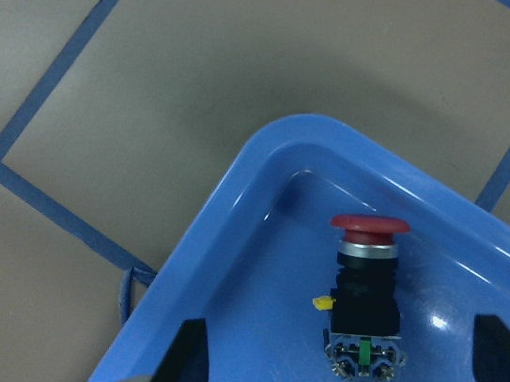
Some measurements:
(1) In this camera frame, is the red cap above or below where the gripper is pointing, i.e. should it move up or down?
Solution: up
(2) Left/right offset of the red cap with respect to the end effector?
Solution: right by 19 millimetres
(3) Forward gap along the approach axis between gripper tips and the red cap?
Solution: 39 millimetres
